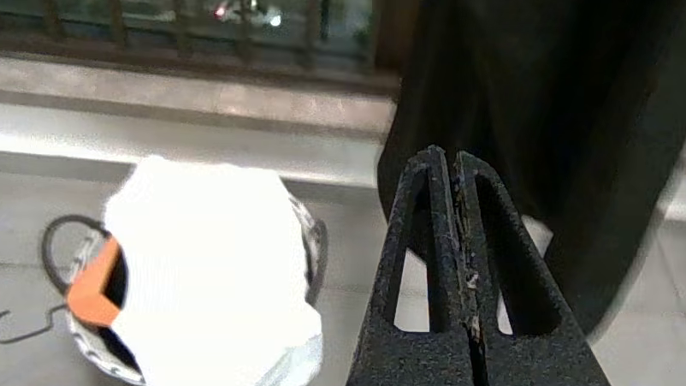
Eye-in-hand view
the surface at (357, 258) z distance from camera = 1.27 meters
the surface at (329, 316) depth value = 1.19 meters
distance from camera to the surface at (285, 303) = 0.82 meters
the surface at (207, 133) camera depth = 1.24 meters
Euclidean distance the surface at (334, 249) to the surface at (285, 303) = 0.46 meters
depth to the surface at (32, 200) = 1.32 meters
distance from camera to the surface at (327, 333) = 1.16 meters
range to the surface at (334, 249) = 1.28 meters
